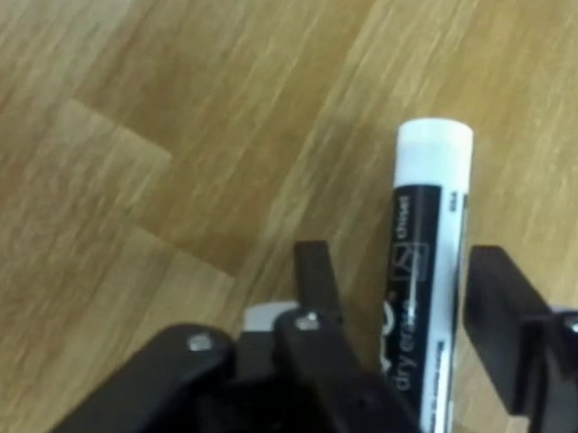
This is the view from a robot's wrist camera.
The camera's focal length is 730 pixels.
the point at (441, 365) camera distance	16 cm
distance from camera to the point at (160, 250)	17 cm
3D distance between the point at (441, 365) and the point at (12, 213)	10 cm
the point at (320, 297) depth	14 cm
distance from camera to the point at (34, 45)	16 cm
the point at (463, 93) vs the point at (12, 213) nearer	the point at (12, 213)
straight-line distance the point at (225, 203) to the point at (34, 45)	6 cm
